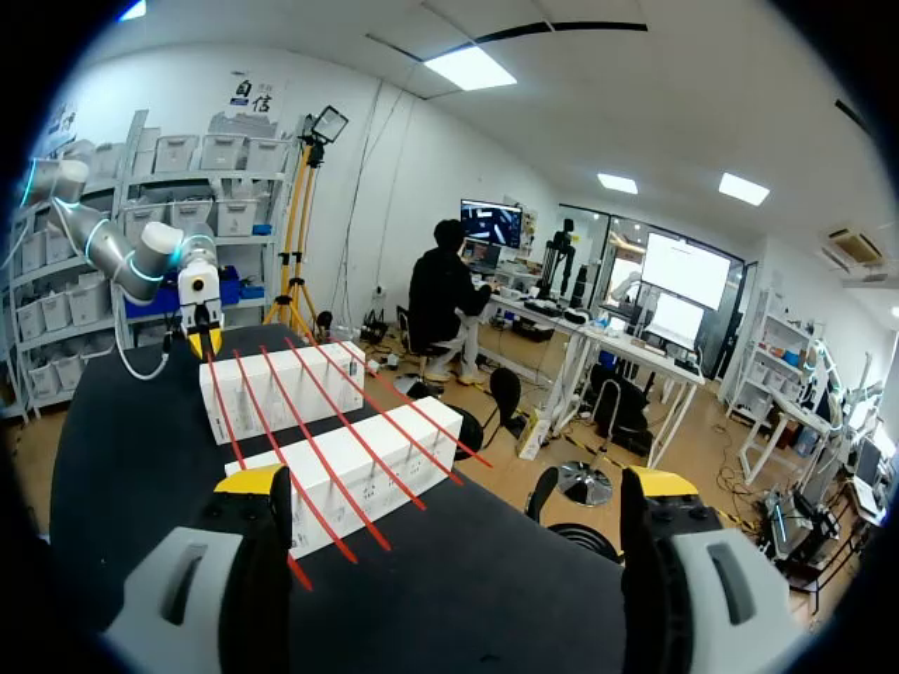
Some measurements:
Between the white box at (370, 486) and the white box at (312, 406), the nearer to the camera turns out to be the white box at (370, 486).
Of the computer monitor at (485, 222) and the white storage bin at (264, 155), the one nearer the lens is the white storage bin.
